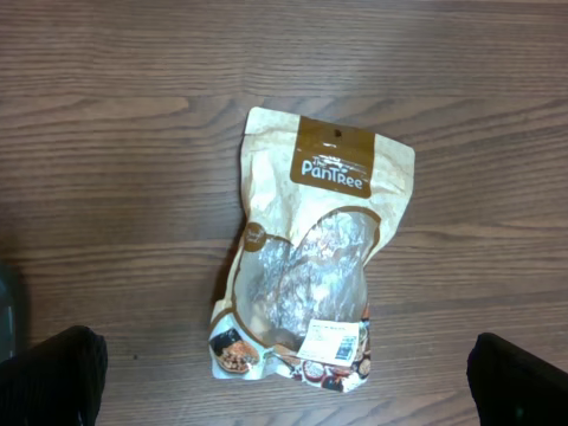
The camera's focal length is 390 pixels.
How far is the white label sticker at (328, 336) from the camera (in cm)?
33.1
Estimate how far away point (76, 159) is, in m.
0.31
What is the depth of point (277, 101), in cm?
33.9
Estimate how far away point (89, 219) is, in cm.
31.7
